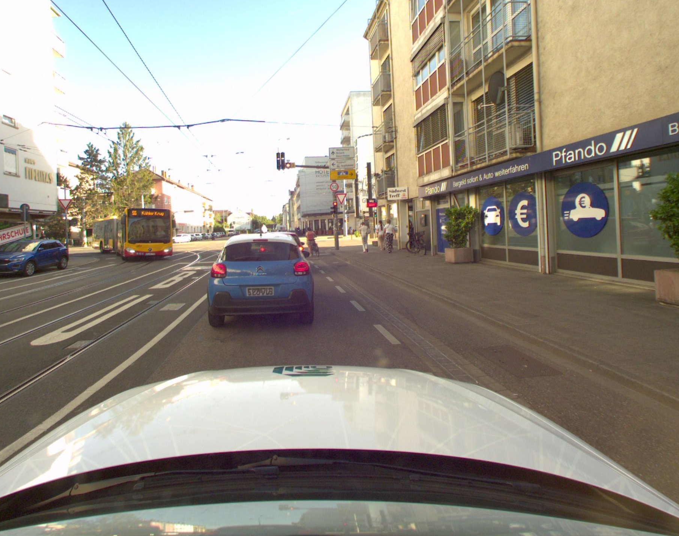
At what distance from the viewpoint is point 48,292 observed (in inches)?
372

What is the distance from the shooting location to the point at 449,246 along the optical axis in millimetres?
12939

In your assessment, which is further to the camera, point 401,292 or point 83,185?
point 83,185

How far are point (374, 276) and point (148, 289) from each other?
21.4 ft

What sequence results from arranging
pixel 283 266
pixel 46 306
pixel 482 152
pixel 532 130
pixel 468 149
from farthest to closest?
pixel 468 149 → pixel 482 152 → pixel 532 130 → pixel 46 306 → pixel 283 266

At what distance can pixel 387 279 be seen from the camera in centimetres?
1090

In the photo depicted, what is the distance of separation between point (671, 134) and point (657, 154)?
2271 mm

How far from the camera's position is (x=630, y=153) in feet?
23.4

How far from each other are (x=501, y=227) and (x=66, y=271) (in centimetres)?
1867

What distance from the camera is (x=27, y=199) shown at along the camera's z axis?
19.3m

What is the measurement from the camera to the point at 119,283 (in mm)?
10955

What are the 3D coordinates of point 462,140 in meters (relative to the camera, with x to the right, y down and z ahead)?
(3.90, -4.09, 11.89)

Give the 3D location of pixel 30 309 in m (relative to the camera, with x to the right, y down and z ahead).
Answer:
(-6.62, 0.88, 7.20)

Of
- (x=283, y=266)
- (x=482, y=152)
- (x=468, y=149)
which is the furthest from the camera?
(x=468, y=149)

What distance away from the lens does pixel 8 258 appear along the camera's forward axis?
1365cm

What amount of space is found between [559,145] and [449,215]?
4.23m

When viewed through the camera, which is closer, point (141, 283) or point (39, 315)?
point (39, 315)

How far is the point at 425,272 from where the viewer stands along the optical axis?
36.0 feet

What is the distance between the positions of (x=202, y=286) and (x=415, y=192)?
36.8ft

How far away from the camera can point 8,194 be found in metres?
17.8

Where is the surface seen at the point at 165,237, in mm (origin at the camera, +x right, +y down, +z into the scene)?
(-10063, -1740, 19811)

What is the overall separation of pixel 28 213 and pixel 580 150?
75.2 ft
